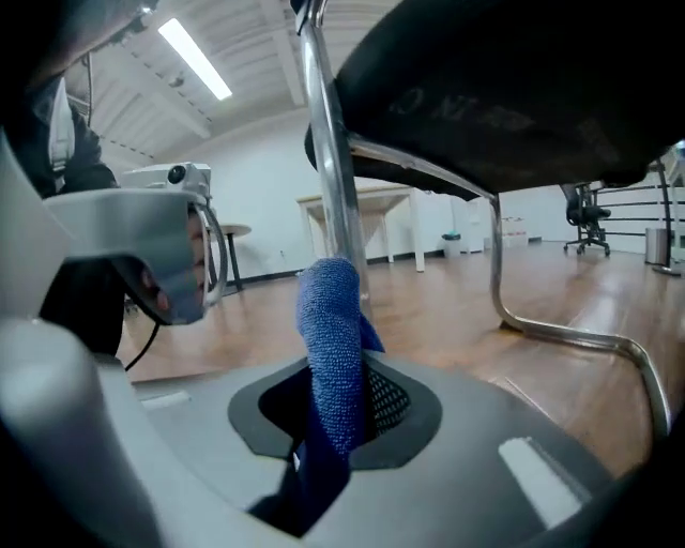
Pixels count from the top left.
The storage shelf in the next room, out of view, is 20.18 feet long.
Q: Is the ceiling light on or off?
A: The ceiling light is on.
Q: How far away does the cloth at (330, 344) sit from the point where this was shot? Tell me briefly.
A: Its depth is about 7.8 centimetres.
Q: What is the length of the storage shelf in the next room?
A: The storage shelf in the next room is 20.18 feet long.
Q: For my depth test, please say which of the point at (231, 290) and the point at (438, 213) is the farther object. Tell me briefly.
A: My answer is the point at (438, 213).
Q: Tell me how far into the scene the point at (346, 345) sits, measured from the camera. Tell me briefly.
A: Looks like 7.9 centimetres.
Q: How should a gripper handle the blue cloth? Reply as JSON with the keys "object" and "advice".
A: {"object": "blue cloth", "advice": "Pinch the fabric firmly and lift it slowly so that it doesn't snag."}
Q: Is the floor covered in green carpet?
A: No, it isn't.
